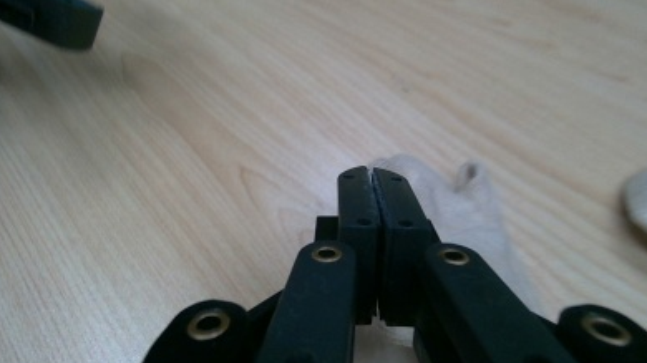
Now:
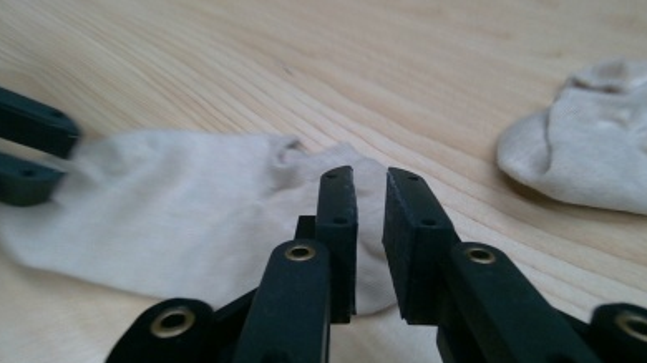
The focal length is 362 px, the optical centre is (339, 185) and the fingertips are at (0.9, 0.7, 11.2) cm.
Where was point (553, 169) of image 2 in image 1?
out of view
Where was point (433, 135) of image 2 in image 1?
[555, 174]
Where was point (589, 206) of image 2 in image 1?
out of view
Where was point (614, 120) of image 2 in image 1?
out of view
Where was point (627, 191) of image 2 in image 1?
out of view
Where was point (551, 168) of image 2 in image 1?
out of view
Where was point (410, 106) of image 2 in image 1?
[529, 142]
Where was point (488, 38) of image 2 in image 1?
[603, 80]
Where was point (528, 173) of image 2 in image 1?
out of view
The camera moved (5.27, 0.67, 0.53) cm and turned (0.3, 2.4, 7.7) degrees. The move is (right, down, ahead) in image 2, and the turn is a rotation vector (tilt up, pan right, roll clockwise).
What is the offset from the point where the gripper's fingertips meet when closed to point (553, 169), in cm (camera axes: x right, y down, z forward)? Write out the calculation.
Same point in image 1: out of view, so can't triangulate
Depth by eye ~ 13.9 cm
Right of the camera = (x - centre x) * depth / focal length = (553 - 339) * 13.9 / 362 = 8.2 cm
Down from the camera = (y - centre y) * depth / focal length = (169 - 185) * 13.9 / 362 = -0.6 cm
From the fingertips = (right, down, depth) - fingertips = (8.2, -0.6, 13.9) - (0.9, 0.7, 11.2) = (7.3, -1.3, 2.7) cm
Would closing now pinch that exact spot? no
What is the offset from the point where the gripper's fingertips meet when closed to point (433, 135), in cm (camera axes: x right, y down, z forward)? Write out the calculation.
Same point in image 1: (555, 174)
Lens distortion: small
With the camera's turn undone = (555, 174) rotated by (-0.3, -2.4, -7.7) degrees = (532, 149)
Disparity in x = 532 - 433 = 99 px
Pixels from centre = 532 - 339 = 193 px
Depth = (focal length * move right - pixels from centre * move ahead) / disparity = (362 * 5.27 - 193 * 0.53) / 99 = (1907.74 - 102.29) / 99 = 1805.45 / 99 = 18.2 cm
Right of the camera = (x - centre x) * depth / focal length = (433 - 339) * 18.2 / 362 = 4.7 cm
Down from the camera = (y - centre y) * depth / focal length = (135 - 185) * 18.2 / 362 = -2.5 cm
From the fingertips = (right, down, depth) - fingertips = (4.7, -2.5, 18.2) - (0.9, 0.7, 11.2) = (3.8, -3.2, 7.0) cm
Would closing now pinch that exact spot? no
